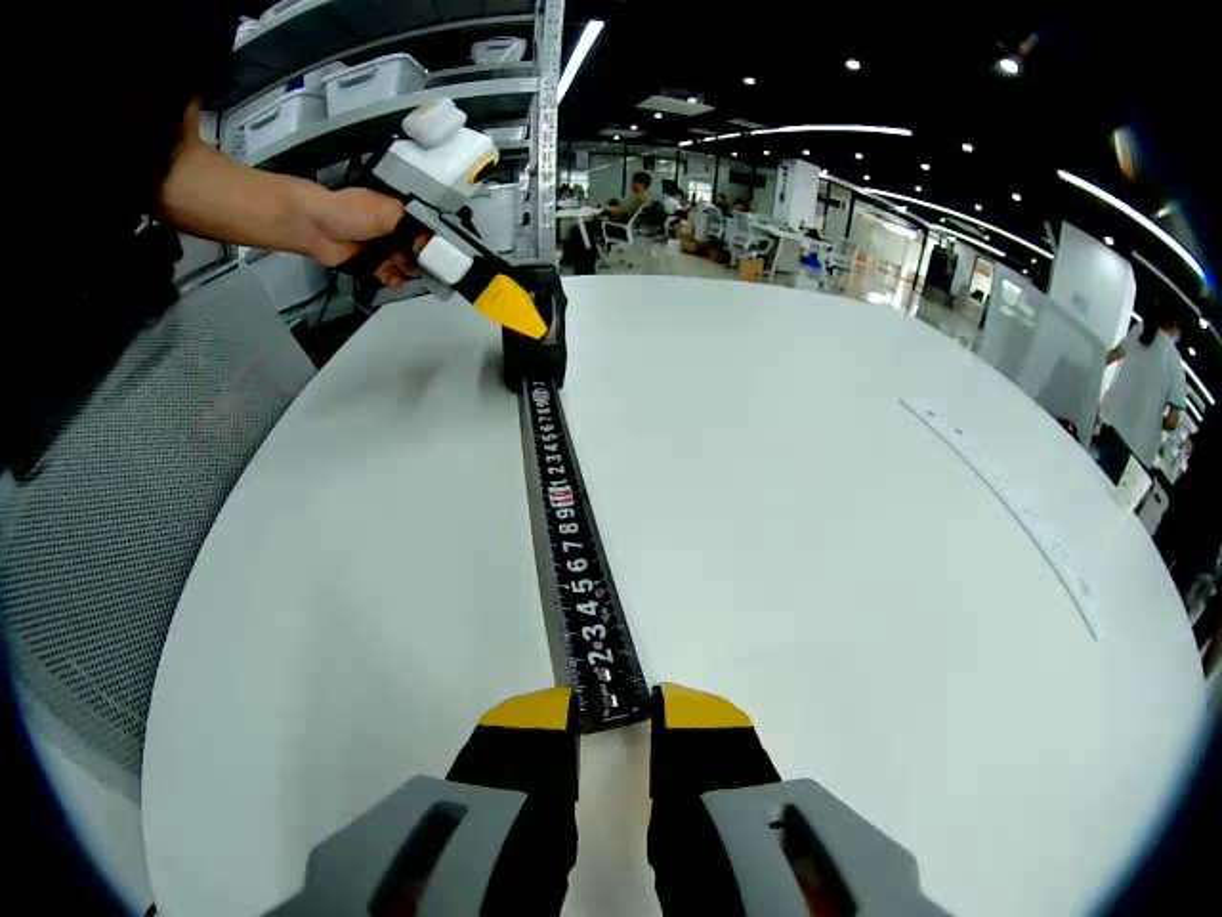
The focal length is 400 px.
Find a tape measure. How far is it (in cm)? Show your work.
Position in the image: (575, 574)
Edges: (538, 562), (601, 544)
Span in the image = sqrt((601 - 538)**2 + (562 - 544)**2) = 66 px
Real span ~ 2.6 cm
Distance = focal length * real span / span in the image = 400 * 2.6 / 66 = 15.8 cm
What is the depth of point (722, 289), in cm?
56.2
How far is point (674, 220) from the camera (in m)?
4.705
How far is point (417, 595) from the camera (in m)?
0.153
